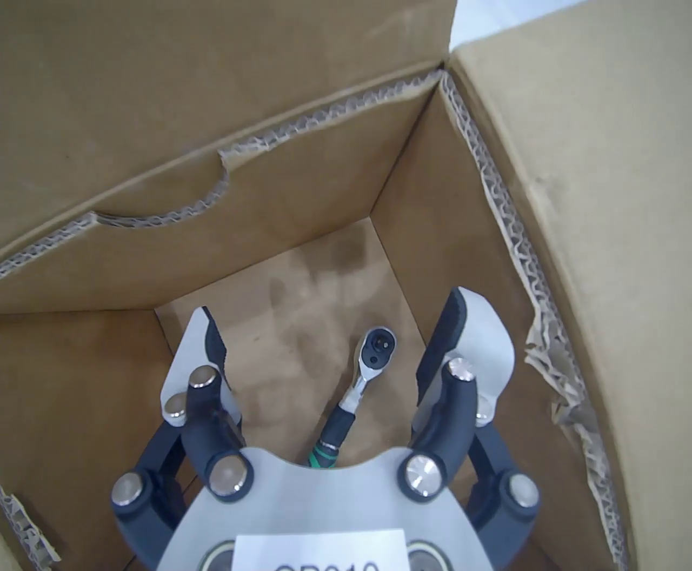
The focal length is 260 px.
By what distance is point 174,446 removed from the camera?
3.04 inches

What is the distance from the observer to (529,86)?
86 millimetres

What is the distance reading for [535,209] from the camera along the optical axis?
88 mm

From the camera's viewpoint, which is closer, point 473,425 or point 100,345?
point 473,425

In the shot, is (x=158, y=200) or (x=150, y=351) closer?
(x=158, y=200)

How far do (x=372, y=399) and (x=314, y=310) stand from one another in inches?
3.84

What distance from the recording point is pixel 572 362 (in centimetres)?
9.4

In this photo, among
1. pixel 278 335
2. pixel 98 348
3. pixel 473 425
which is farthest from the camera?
pixel 278 335

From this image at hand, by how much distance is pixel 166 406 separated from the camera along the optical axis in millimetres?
78

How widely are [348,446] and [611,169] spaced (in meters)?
0.26

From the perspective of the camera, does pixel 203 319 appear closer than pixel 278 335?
Yes

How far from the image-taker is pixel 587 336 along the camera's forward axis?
0.09 m

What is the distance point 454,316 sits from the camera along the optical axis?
0.09 m

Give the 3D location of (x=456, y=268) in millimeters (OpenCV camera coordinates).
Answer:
(65, -8, 146)

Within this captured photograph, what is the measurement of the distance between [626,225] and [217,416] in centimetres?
14.9

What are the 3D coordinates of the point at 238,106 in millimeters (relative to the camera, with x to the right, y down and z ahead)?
(-33, -57, 81)

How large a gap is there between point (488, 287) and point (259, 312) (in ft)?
0.62

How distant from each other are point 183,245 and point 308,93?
105 mm

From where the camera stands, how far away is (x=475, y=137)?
9.6cm

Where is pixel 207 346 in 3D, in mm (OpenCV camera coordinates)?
(-48, 23, 94)

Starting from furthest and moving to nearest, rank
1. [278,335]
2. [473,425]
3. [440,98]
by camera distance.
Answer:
[278,335], [440,98], [473,425]

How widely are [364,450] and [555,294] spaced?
218mm

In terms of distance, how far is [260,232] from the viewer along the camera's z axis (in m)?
0.17
